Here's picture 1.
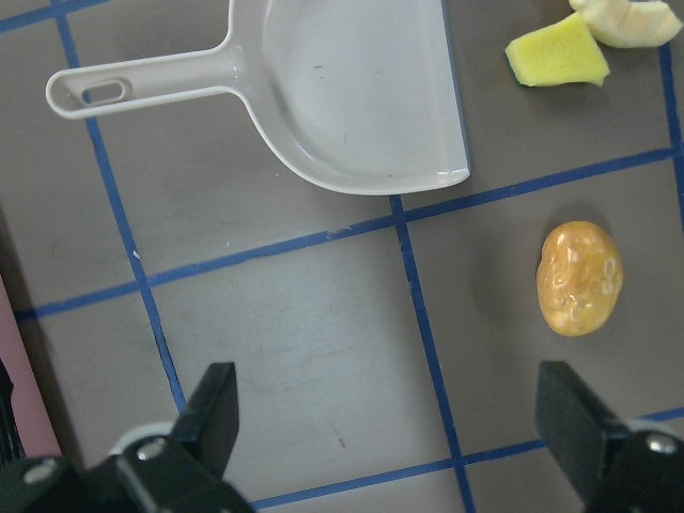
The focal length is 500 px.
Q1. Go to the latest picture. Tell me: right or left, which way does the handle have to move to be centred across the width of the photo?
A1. right

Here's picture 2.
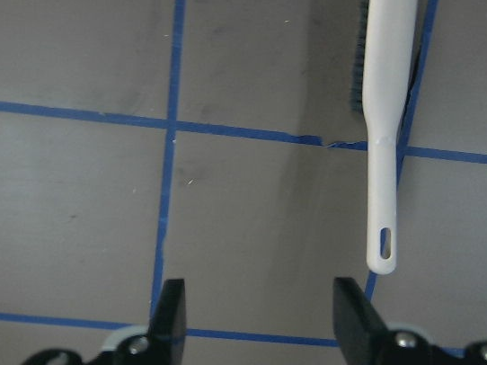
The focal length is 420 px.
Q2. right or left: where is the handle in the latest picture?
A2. right

